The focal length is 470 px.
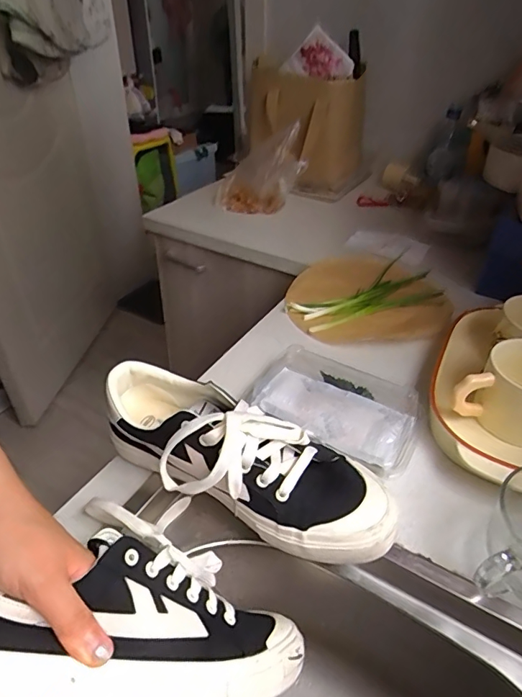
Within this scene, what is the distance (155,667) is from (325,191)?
100.3cm

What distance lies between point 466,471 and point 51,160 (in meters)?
1.661

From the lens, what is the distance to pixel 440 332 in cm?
60.6

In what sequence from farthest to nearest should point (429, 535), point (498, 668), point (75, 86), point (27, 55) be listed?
point (75, 86)
point (27, 55)
point (429, 535)
point (498, 668)

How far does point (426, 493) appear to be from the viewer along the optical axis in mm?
443

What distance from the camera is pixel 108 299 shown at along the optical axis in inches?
77.41

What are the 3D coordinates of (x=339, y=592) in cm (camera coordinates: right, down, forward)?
(6.8, 21.1, 40.4)

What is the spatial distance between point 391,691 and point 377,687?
0.013 m

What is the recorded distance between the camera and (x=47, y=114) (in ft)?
5.093

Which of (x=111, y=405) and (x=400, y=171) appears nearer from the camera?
(x=111, y=405)

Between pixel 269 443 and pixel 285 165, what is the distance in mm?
717

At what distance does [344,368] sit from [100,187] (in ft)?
5.526

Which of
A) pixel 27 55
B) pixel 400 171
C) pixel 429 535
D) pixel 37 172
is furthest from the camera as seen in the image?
pixel 37 172

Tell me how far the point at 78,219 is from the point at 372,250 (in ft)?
4.265

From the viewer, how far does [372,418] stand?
0.490 metres

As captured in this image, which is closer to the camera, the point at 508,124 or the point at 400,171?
the point at 508,124

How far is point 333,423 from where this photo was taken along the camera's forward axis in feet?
1.571

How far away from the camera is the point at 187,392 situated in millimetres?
450

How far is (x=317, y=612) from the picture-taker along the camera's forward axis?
43.3 centimetres

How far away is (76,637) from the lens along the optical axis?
0.916 ft

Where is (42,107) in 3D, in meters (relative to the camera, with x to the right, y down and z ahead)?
(-0.715, -0.785, 1.520)

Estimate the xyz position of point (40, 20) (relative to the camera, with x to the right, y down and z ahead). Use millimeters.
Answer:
(-545, -810, 1152)

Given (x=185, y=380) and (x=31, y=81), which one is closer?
(x=185, y=380)
